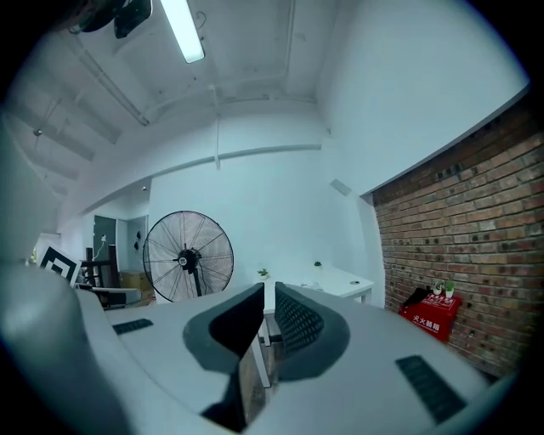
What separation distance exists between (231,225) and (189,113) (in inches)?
75.01

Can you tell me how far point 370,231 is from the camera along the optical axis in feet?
3.490

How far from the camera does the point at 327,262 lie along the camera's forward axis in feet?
3.830

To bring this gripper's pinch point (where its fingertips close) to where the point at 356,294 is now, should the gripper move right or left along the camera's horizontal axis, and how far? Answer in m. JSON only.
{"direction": "right", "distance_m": 0.484}

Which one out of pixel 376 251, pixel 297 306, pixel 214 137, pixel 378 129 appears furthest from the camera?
pixel 214 137

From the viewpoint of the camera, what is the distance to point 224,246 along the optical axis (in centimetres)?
91.6

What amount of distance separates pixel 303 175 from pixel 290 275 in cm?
101.8

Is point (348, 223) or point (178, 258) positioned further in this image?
point (348, 223)

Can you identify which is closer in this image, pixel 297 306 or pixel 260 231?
pixel 297 306

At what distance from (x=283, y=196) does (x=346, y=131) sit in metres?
0.960

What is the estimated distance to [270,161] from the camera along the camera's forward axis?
132.4 cm

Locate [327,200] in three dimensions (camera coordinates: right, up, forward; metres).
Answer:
(0.574, 0.218, 1.265)

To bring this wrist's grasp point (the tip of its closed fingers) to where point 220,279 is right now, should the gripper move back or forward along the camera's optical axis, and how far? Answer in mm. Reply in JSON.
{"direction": "forward", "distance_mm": 806}

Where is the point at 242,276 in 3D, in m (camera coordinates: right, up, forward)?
(-0.281, -0.518, 1.146)

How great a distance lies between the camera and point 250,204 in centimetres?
125.2

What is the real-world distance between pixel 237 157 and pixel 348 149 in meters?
1.192

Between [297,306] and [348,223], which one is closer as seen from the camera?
[297,306]

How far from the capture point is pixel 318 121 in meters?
1.350

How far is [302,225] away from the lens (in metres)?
1.224

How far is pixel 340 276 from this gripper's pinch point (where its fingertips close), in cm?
98.6

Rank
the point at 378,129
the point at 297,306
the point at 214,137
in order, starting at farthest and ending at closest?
the point at 214,137 > the point at 378,129 > the point at 297,306

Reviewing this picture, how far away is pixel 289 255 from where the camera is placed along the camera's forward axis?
3.873ft

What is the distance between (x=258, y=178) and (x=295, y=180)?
0.382m

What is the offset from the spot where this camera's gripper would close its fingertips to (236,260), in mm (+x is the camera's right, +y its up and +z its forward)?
(-332, -313, 1063)

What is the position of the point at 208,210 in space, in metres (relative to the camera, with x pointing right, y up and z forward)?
(-0.657, 0.120, 1.241)

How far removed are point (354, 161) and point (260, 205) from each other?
102.8 cm

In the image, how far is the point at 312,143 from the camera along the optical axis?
1.299 meters
